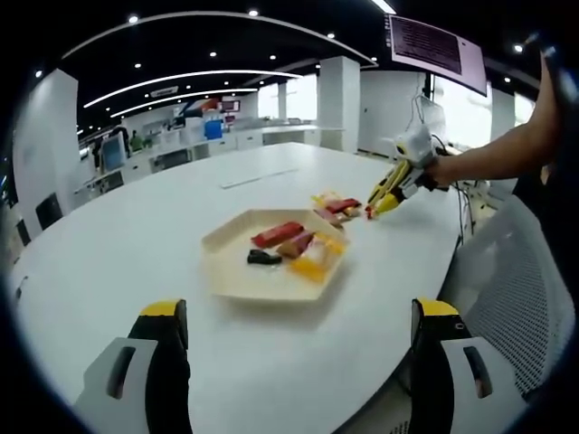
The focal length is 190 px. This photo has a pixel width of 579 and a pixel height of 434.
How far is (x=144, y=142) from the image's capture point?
391.3 cm

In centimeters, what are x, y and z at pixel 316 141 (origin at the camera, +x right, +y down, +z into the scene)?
(34.1, -140.5, 322.0)

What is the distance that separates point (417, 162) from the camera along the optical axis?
0.31 m

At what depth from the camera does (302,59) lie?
377.6 centimetres

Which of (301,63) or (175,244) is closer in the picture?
(175,244)

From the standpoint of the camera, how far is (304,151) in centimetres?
103.5

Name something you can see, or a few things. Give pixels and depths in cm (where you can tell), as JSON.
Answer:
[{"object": "red candy", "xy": [368, 211], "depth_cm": 39.6}, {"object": "tray", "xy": [232, 274], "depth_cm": 24.4}, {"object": "mesh chair", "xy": [520, 289]}]

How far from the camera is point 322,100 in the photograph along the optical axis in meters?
4.04

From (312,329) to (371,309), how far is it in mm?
75

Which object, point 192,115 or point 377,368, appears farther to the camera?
point 192,115

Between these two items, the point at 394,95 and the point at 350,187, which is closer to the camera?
the point at 350,187

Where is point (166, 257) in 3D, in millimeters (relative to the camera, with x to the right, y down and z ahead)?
(-231, 66, 274)

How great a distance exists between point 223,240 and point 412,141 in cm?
38.9

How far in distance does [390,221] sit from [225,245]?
0.33 m

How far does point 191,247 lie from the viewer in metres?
0.30

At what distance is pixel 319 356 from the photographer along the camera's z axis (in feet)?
0.50

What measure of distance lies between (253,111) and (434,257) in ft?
23.30

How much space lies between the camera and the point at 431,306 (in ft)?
0.26
